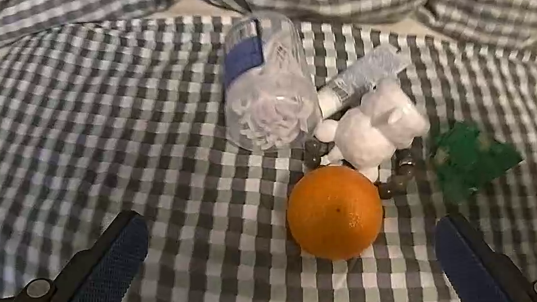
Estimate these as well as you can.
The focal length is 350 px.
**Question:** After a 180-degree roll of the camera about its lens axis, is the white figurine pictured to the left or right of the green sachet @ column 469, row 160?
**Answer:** right

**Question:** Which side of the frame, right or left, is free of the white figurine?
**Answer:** left

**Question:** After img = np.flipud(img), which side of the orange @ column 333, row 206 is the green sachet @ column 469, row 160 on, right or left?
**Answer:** right

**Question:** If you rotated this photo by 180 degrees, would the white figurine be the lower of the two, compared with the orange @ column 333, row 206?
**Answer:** yes

